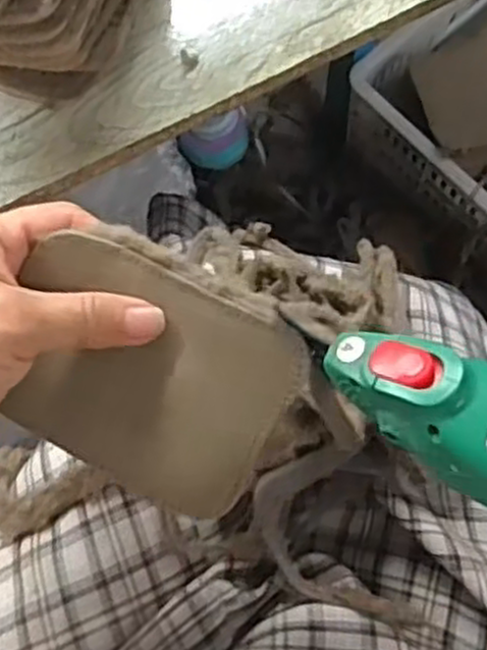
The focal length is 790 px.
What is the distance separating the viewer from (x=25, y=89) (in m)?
0.446

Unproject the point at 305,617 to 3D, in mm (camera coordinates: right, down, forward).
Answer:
(29, 134, 384)

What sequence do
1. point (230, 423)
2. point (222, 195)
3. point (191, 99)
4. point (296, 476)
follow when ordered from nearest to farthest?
1. point (230, 423)
2. point (296, 476)
3. point (191, 99)
4. point (222, 195)

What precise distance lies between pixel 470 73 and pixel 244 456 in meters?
0.745

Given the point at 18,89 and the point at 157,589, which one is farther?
the point at 18,89

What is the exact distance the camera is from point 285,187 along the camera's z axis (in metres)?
0.984

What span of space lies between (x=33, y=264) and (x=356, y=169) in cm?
69.5

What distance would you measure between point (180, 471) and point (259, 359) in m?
0.056

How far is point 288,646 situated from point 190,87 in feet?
0.964

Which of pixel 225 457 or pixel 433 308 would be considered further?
pixel 433 308

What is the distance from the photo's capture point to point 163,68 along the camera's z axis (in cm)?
44.8

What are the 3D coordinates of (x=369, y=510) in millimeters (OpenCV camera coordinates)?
(70, 102, 452)

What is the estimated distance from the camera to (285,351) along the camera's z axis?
290mm

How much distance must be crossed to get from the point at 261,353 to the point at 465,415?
78 millimetres

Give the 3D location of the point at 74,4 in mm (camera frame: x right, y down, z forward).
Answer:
(-86, -162, 383)

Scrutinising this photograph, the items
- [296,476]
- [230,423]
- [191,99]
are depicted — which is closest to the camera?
[230,423]

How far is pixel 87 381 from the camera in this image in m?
0.312

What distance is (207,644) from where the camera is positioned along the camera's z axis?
15.34 inches

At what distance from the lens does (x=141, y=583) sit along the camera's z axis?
0.398 meters

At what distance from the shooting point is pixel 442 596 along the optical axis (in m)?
0.420

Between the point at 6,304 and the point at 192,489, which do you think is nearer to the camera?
the point at 6,304

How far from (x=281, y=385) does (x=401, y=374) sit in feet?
0.172

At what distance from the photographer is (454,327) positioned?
0.491m
